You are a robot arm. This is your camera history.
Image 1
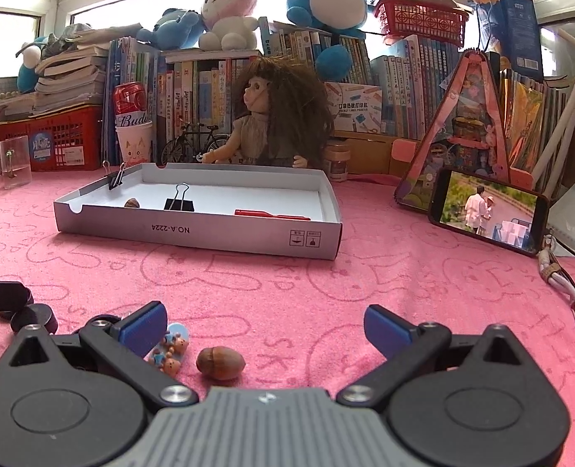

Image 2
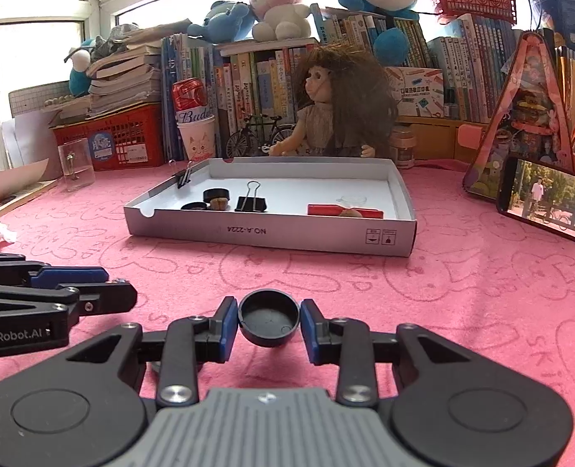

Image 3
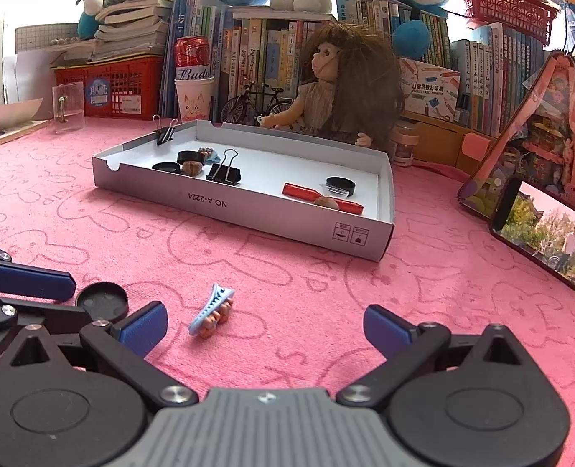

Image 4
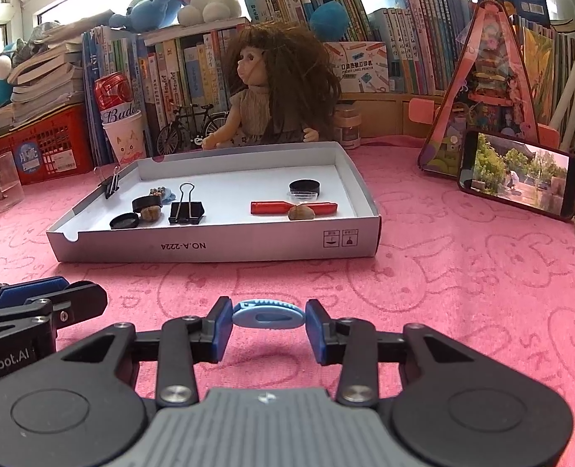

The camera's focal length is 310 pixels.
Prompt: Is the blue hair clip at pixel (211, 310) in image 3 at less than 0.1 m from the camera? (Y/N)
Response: N

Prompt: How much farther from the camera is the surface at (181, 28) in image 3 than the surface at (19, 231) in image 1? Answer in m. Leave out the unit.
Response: 0.248

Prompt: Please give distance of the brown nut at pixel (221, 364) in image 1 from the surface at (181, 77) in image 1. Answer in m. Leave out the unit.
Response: 0.627

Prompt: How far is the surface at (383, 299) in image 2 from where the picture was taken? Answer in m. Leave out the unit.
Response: 0.219

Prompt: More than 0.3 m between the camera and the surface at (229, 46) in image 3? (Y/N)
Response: Y

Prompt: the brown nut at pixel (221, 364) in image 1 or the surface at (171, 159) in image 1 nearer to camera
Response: brown nut at pixel (221, 364) in image 1

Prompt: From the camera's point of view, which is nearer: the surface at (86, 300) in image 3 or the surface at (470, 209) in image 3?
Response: surface at (86, 300) in image 3

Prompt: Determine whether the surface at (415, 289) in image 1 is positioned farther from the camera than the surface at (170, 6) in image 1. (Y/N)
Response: N

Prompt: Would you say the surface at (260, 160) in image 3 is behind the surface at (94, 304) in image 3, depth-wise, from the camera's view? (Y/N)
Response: Y

